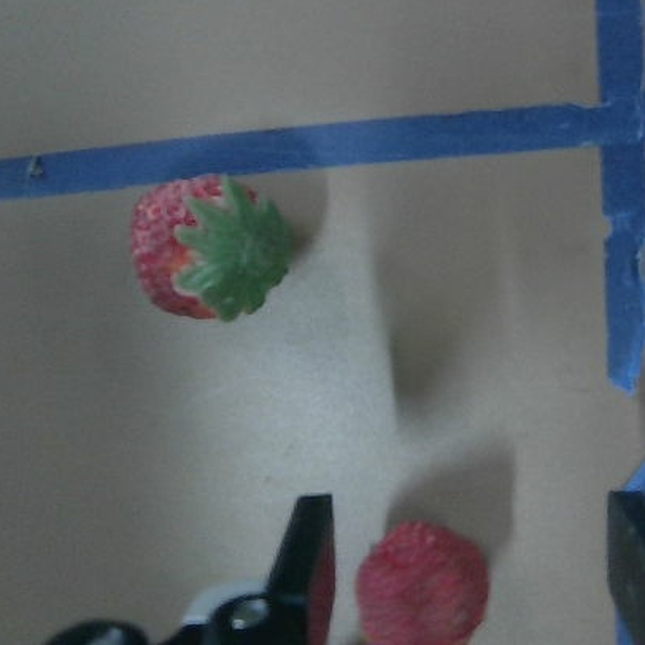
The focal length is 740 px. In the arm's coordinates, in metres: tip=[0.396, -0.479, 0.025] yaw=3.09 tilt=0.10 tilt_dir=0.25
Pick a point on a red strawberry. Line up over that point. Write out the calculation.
Red strawberry: pixel (421, 582)
Going straight down, the gripper lands at: (471, 488)
Offset right in the image ≈ -0.012 m
Offset up in the image ≈ -0.018 m
Image right, in the arm's axes = (cos(yaw), sin(yaw)) = (cos(3.09), sin(3.09)) = (-0.999, 0.052)
Image up, in the arm's axes = (-sin(yaw), cos(yaw)) = (-0.052, -0.999)
Move = offset right · image right + offset up · image up = -0.012 · (-0.999, 0.052) + (-0.018) · (-0.052, -0.999) = (0.013, 0.017) m
New position = tip + move = (0.396, -0.479) + (0.013, 0.017) = (0.409, -0.462) m
Length of the move = √(0.013² + 0.017²) = 0.021 m
Lined up before the move (within 0.02 m)? 0.021 ≥ 0.02, so no
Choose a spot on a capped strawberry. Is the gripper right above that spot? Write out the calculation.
Capped strawberry: pixel (210, 250)
Going straight down, the gripper lands at: (471, 488)
Offset right in the image ≈ -0.049 m
Offset up in the image ≈ 0.064 m
Image right, in the arm's axes = (cos(yaw), sin(yaw)) = (cos(3.09), sin(3.09)) = (-0.999, 0.052)
Image up, in the arm's axes = (-sin(yaw), cos(yaw)) = (-0.052, -0.999)
Move = offset right · image right + offset up · image up = -0.049 · (-0.999, 0.052) + 0.064 · (-0.052, -0.999) = (0.046, -0.066) m
New position = tip + move = (0.396, -0.479) + (0.046, -0.066) = (0.442, -0.545) m
Length of the move = √(0.046² + (-0.066)²) = 0.080 m
Lined up (within 0.02 m)? 0.080 ≥ 0.02, so no
